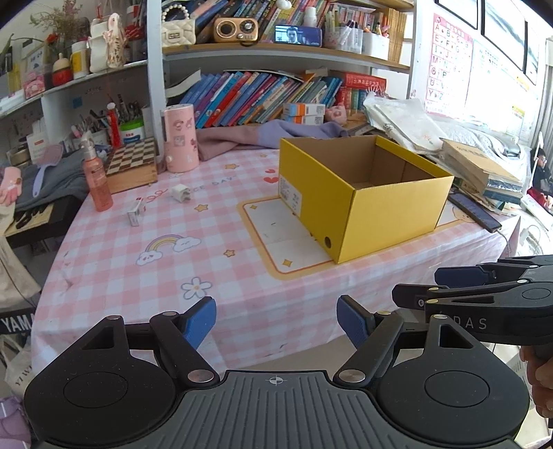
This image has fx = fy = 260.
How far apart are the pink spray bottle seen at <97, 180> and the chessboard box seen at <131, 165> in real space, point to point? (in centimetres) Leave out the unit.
12.2
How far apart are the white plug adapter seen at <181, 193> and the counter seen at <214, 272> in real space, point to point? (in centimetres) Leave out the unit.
21.1
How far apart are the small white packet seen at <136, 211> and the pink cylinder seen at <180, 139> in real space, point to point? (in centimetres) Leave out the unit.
23.2
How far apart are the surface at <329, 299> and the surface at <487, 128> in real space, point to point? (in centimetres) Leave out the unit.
229.2
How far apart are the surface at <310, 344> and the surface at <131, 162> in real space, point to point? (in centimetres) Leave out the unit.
57.2
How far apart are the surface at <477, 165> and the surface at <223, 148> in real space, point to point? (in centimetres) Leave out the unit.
69.1
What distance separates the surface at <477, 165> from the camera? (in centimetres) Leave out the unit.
49.3
